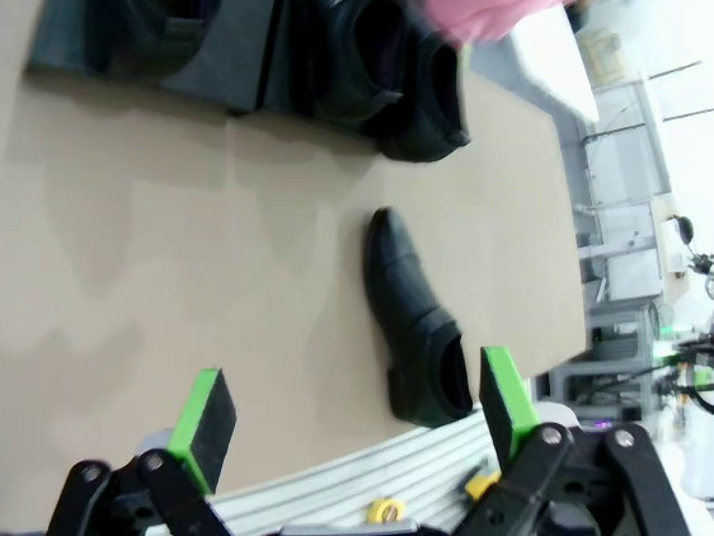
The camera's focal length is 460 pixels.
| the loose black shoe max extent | 11 inches. |
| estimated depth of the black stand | 11 inches. |
